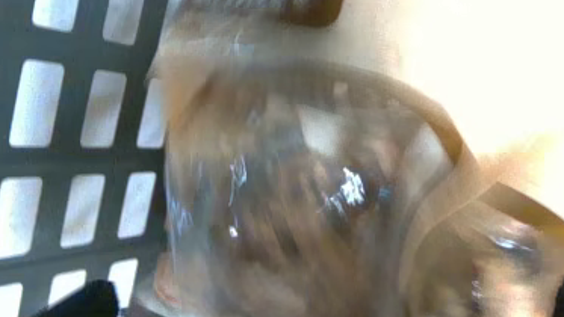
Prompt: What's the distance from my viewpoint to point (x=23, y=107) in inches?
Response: Approx. 6 inches.

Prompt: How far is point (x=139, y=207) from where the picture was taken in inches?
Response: Approx. 7 inches.

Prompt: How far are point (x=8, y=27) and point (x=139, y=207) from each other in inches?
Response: Approx. 3 inches.

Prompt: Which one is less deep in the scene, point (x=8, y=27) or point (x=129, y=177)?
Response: Point (x=8, y=27).

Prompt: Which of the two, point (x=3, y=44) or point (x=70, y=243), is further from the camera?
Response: Point (x=70, y=243).

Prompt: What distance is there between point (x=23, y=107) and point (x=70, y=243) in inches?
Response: Approx. 2 inches.

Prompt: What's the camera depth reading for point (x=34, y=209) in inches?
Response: Approx. 6 inches.

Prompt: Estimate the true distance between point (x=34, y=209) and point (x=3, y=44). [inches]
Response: Approx. 2 inches.

